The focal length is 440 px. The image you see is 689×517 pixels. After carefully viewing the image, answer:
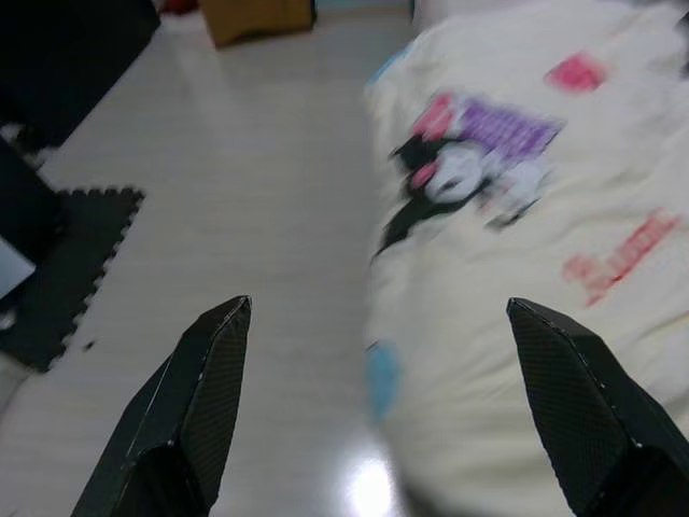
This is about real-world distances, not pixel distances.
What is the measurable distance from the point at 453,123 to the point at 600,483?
1.699 ft

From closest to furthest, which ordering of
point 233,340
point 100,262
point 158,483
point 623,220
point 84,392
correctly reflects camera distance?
1. point 158,483
2. point 233,340
3. point 623,220
4. point 84,392
5. point 100,262

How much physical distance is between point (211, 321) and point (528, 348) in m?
0.073

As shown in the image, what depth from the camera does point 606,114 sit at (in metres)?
0.503

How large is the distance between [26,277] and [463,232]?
1088 mm

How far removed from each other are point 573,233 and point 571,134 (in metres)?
0.139

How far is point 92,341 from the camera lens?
0.944 metres

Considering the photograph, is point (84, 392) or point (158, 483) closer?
point (158, 483)

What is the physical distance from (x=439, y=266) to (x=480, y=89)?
10.72 inches

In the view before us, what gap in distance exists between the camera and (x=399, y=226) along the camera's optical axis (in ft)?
1.658

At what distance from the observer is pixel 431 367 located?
388 millimetres

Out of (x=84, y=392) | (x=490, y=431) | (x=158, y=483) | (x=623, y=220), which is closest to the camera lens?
(x=158, y=483)

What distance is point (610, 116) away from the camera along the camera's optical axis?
19.68 inches

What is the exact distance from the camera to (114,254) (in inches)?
44.01

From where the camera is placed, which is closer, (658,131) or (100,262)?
(658,131)

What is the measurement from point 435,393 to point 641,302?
7.53 inches

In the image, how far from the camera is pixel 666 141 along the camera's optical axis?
0.474m

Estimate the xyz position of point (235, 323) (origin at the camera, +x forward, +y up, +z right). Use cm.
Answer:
(9.9, -1.6, -2.5)

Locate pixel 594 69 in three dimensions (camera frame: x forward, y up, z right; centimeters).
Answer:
(54.7, 22.9, 31.2)

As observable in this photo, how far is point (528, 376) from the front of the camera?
10.5 cm

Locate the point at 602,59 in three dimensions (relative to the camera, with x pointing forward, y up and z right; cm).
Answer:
(55.4, 24.4, 32.5)

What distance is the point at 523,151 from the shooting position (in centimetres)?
49.0

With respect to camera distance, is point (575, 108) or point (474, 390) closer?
point (474, 390)
